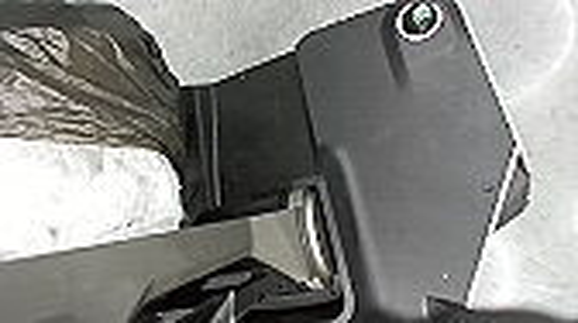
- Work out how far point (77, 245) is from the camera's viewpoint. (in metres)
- Roughly 0.298 m.
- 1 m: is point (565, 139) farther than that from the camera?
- nope
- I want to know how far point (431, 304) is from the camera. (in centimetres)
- I'd say 10.0 cm.
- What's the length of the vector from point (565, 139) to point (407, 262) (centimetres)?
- Around 41.8 cm, point to point.
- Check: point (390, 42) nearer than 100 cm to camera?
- yep
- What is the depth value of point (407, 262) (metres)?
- 0.421 m, roughly.
